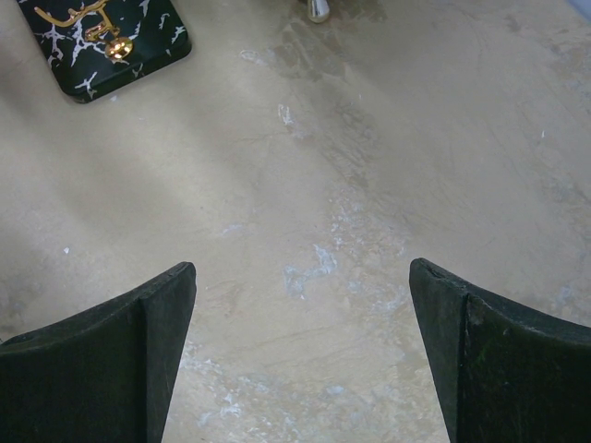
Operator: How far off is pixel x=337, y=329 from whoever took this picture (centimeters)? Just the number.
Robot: 35.8
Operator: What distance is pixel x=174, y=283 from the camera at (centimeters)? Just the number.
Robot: 12.7
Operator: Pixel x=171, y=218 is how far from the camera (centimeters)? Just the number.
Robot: 36.6
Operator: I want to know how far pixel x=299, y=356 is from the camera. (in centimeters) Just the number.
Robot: 35.3
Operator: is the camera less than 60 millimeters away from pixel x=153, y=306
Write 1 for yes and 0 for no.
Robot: 0
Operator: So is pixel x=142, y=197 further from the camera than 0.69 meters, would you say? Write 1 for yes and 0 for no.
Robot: 0
